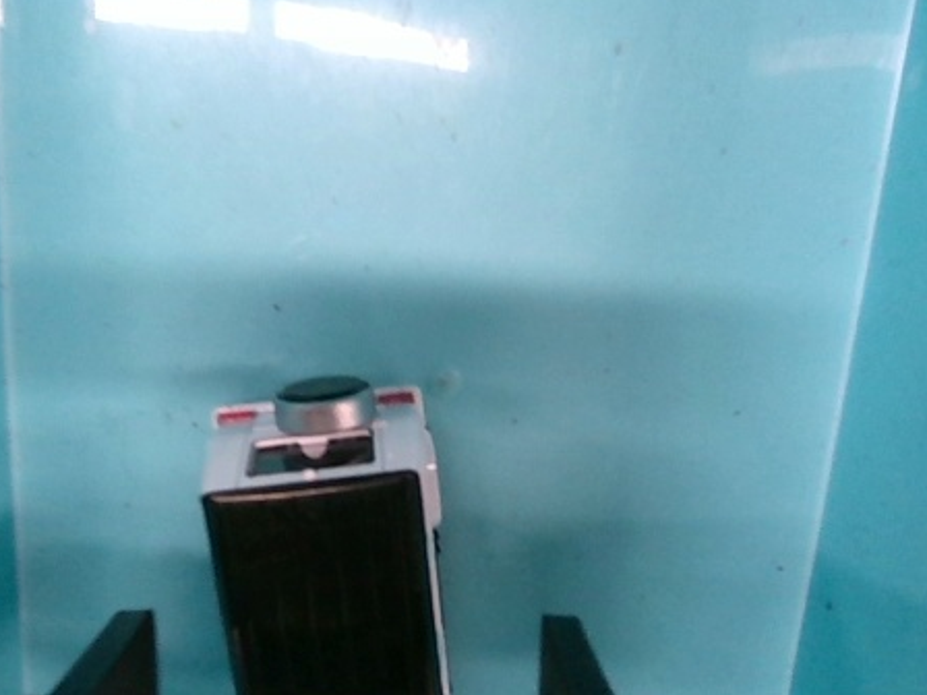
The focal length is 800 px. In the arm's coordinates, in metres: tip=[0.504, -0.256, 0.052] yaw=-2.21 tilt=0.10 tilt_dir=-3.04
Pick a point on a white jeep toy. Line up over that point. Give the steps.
White jeep toy: at (336, 633)
Going straight down, the gripper lands at: (353, 648)
Error right in the picture ≈ -0.004 m
Error up in the picture ≈ 0.005 m
Picture right, in the arm's axes = (cos(yaw), sin(yaw)) = (cos(-2.21), sin(-2.21)) = (-0.597, -0.803)
Picture up, in the arm's axes = (-sin(yaw), cos(yaw)) = (0.803, -0.597)
Move = error right * picture right + error up * picture up = -0.004 * (-0.597, -0.803) + 0.005 * (0.803, -0.597) = (0.006, 0.000) m
New position = tip + move = (0.504, -0.256) + (0.006, 0.000) = (0.510, -0.256) m
Length of the move = sqrt(0.006^2 + 0.000^2) = 0.006 m
Lined up before the move (within 0.02 m)? 0.006 < 0.02, so yes
